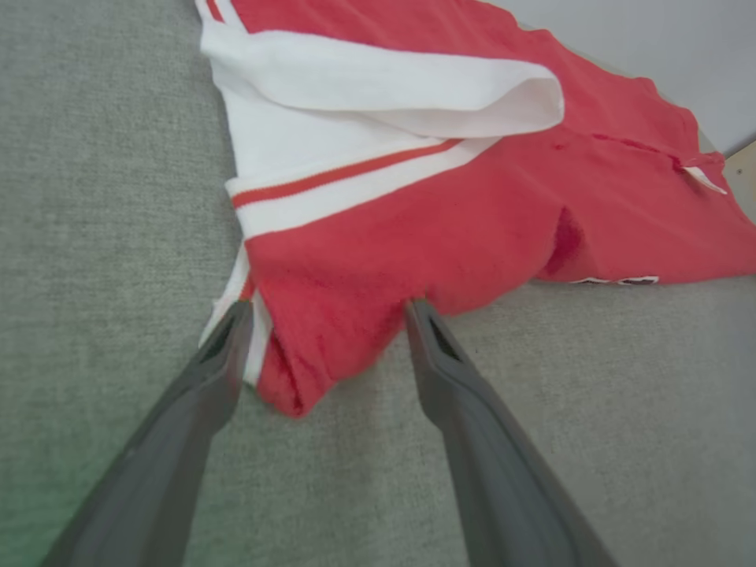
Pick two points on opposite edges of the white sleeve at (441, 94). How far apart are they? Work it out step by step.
Actual span ≈ 12.5 cm
Edge pixels: (216, 65), (563, 110)
Span in the image = √((563 - 216)² + (110 - 65)²) = 350 px
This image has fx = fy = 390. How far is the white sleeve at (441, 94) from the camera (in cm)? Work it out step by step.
Distance = focal length × actual span / span in the image = 390 × 12.5 / 350 = 13.9 cm
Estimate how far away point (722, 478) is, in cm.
17.0
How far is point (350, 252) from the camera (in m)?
0.11
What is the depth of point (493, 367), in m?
0.14
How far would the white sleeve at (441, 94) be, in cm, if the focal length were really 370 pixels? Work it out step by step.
Distance = focal length × actual span / span in the image = 370 × 12.5 / 350 = 13.2 cm
